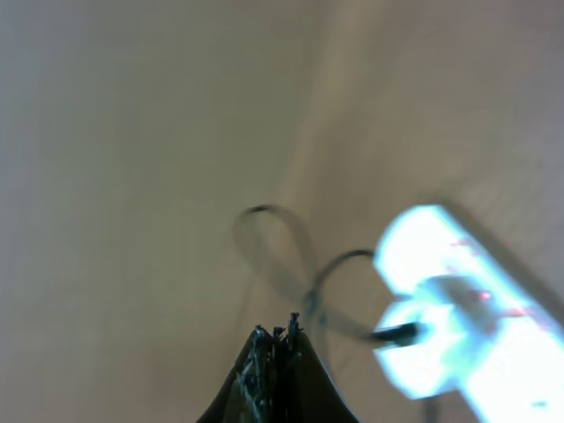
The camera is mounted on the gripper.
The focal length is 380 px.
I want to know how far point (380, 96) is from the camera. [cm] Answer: Depth: 34.7 cm.
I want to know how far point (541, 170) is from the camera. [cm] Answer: Depth: 21.2 cm.
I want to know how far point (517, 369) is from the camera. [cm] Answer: Depth: 19.4 cm.
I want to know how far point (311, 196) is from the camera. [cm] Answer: Depth: 46.9 cm.
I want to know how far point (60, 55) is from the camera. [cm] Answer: Depth: 37.9 cm.
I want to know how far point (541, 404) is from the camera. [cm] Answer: Depth: 18.4 cm.
